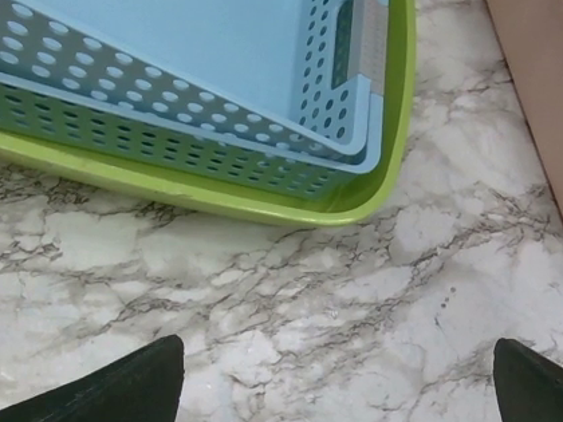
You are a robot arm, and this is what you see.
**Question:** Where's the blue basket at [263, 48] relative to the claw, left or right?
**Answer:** left

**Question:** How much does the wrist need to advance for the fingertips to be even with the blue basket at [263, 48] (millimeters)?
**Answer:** 324

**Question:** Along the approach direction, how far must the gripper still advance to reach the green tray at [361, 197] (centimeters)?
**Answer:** 21.2

